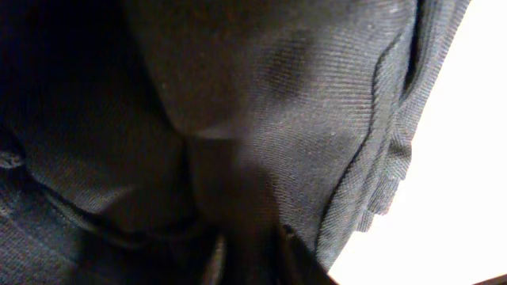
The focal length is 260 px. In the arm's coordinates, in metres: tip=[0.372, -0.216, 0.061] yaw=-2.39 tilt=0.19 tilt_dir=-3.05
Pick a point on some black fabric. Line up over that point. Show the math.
Black fabric: at (210, 118)
Going straight down, the gripper lands at: (251, 232)
Offset right in the image ≈ -0.012 m
Offset up in the image ≈ 0.037 m
Image right, in the arm's axes = (cos(yaw), sin(yaw)) = (cos(-2.39), sin(-2.39)) = (-0.731, -0.683)
Image up, in the arm's axes = (-sin(yaw), cos(yaw)) = (0.683, -0.731)
Move = offset right · image right + offset up · image up = -0.012 · (-0.731, -0.683) + 0.037 · (0.683, -0.731) = (0.034, -0.019) m
Goal = tip + move = (0.372, -0.216) + (0.034, -0.019) = (0.406, -0.235) m
Distance to move = √(0.034² + (-0.019)²) = 0.039 m
Lined up before moving (within 0.02 m)? 0.039 ≥ 0.02, so no
